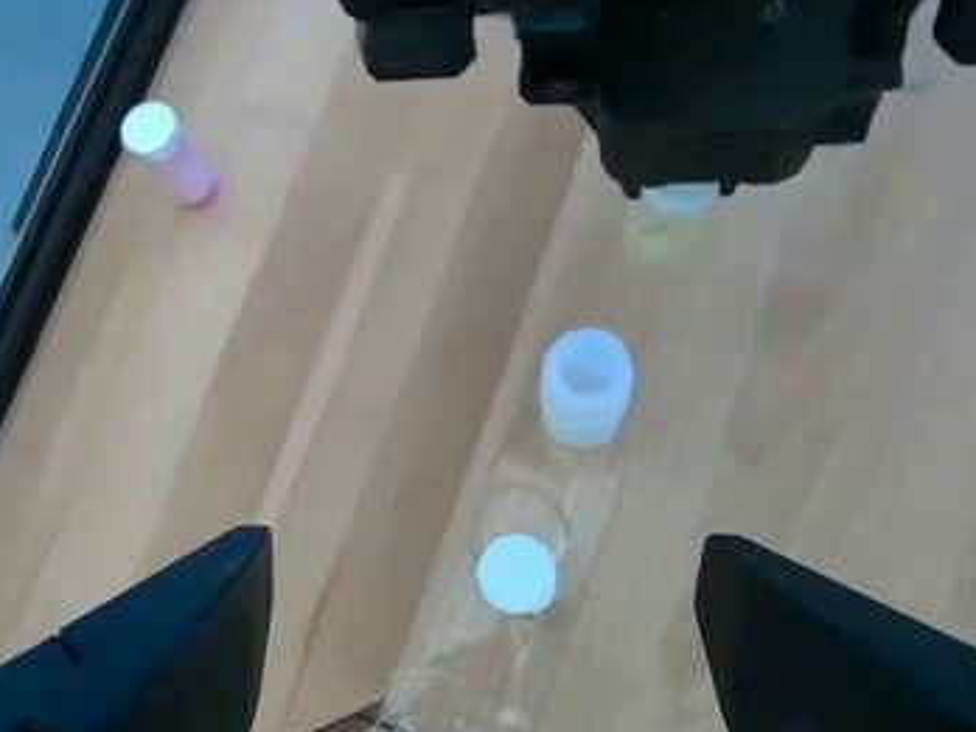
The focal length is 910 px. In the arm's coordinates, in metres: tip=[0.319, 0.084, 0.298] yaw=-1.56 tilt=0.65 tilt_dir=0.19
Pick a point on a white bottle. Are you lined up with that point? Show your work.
White bottle: at (584, 385)
Spot straight below the gripper: (527, 655)
Offset right in the image ≈ 0.025 m
Offset up in the image ≈ 0.089 m
Image right, in the arm's axes = (cos(yaw), sin(yaw)) = (cos(-1.56), sin(-1.56)) = (0.011, -1.000)
Image up, in the arm's axes = (-sin(yaw), cos(yaw)) = (1.000, 0.011)
Move = offset right × image right + offset up × image up = 0.025 × (0.011, -1.000) + 0.089 × (1.000, 0.011) = (0.089, -0.024) m
Goal = tip + move = (0.319, 0.084) + (0.089, -0.024) = (0.408, 0.060) m
Length of the move = √(0.089² + (-0.024)²) = 0.092 m
Lined up (within 0.02 m)? 0.092 ≥ 0.02, so no
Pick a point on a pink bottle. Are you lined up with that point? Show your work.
Pink bottle: at (169, 155)
Spot straight below the gripper: (527, 655)
Offset right in the image ≈ -0.159 m
Offset up in the image ≈ 0.231 m
Image right, in the arm's axes = (cos(yaw), sin(yaw)) = (cos(-1.56), sin(-1.56)) = (0.011, -1.000)
Image up, in the arm's axes = (-sin(yaw), cos(yaw)) = (1.000, 0.011)
Move = offset right × image right + offset up × image up = -0.159 × (0.011, -1.000) + 0.231 × (1.000, 0.011) = (0.229, 0.162) m
Goal = tip + move = (0.319, 0.084) + (0.229, 0.162) = (0.548, 0.246) m
Length of the move = √(0.229² + 0.162²) = 0.281 m
Lined up (within 0.02 m)? 0.281 ≥ 0.02, so no
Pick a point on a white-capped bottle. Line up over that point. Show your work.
White-capped bottle: at (517, 579)
Spot straight below the gripper: (527, 655)
Offset right in the image ≈ -0.002 m
Offset up in the image ≈ 0.023 m
Image right, in the arm's axes = (cos(yaw), sin(yaw)) = (cos(-1.56), sin(-1.56)) = (0.011, -1.000)
Image up, in the arm's axes = (-sin(yaw), cos(yaw)) = (1.000, 0.011)
Move = offset right × image right + offset up × image up = -0.002 × (0.011, -1.000) + 0.023 × (1.000, 0.011) = (0.023, 0.002) m
Goal = tip + move = (0.319, 0.084) + (0.023, 0.002) = (0.342, 0.086) m
Length of the move = √(0.023² + 0.002²) = 0.023 m
Lined up before the move (within 0.02 m)? 0.023 ≥ 0.02, so no
